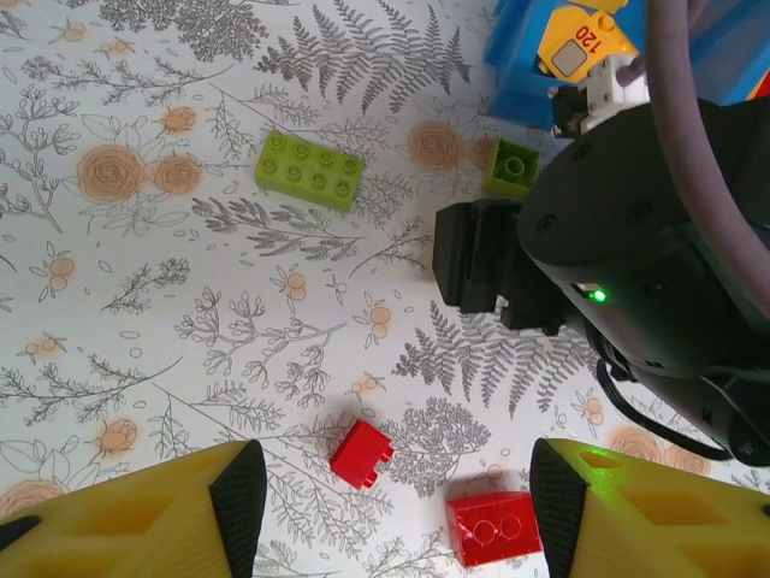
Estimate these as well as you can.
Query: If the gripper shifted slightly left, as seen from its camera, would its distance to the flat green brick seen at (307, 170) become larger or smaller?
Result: smaller
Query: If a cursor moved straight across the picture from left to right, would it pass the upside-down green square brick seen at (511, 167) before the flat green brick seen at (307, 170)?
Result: no
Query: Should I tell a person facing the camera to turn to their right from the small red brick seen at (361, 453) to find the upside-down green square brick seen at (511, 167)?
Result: no
